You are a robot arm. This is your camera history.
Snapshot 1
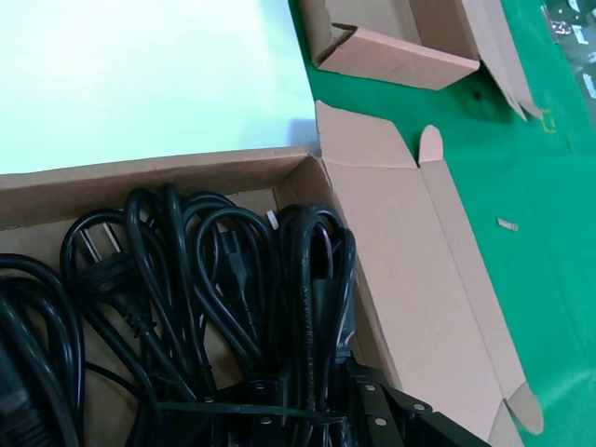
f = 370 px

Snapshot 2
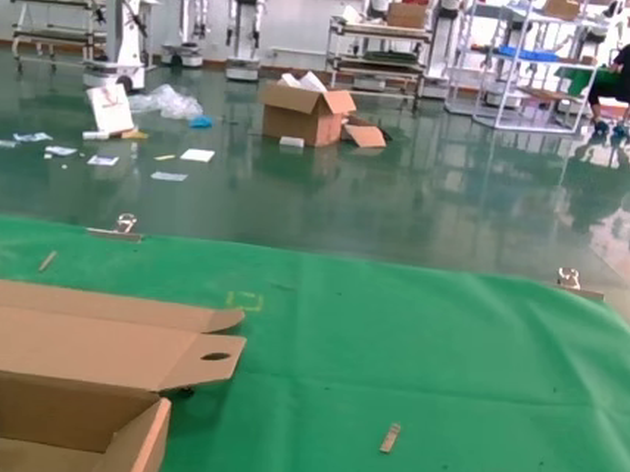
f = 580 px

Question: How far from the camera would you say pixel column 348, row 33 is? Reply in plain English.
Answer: Looks like 528.3 centimetres.

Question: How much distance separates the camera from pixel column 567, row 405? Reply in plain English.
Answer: It's about 50.3 centimetres away.

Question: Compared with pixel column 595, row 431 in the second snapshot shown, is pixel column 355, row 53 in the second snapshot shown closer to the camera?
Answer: no

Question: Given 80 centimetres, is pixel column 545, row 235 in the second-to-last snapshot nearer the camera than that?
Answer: yes

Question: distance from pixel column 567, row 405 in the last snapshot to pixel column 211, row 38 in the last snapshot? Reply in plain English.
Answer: ~574.9 centimetres

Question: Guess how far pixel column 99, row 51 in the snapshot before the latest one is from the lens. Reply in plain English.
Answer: The depth is 21.2 centimetres.

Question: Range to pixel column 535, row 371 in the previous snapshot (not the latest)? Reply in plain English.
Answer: Its depth is about 36.8 centimetres.

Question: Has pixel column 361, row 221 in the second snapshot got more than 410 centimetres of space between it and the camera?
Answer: no

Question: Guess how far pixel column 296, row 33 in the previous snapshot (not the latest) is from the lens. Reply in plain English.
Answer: It's about 31.0 centimetres away.

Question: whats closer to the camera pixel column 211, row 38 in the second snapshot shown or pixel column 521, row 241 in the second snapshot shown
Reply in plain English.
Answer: Pixel column 521, row 241 in the second snapshot shown is the nearer one.

